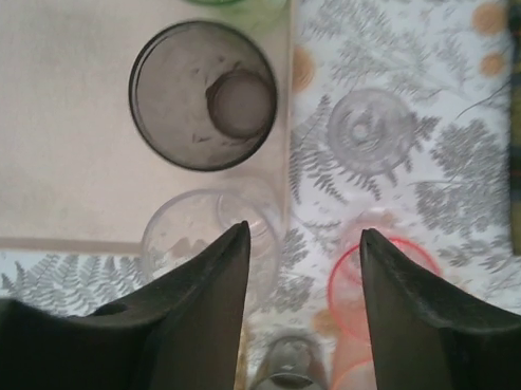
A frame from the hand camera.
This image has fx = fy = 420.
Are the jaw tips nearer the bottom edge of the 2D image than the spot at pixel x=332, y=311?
No.
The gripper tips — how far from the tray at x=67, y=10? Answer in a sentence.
The tray at x=67, y=10 is located 339 mm from the end effector's fingertips.
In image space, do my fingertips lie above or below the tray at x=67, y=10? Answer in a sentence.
In the photo, the fingertips are below the tray at x=67, y=10.
